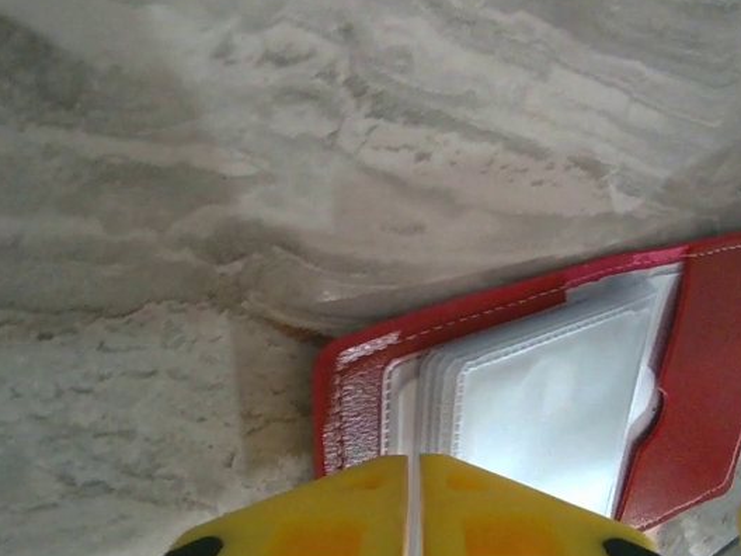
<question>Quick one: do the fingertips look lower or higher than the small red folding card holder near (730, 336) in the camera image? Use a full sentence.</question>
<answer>In the camera image, the fingertips appear lower than the small red folding card holder near (730, 336).</answer>
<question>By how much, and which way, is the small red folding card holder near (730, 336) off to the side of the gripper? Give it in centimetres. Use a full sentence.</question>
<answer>Measured sideways from the fingers, the position of the small red folding card holder is 9.3 cm right.</answer>
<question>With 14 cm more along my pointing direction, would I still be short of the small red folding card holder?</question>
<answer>nope</answer>
